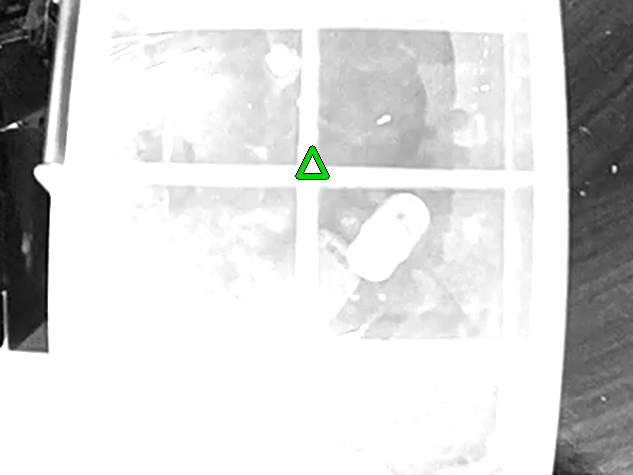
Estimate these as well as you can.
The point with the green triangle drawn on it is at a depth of 6.8 cm.
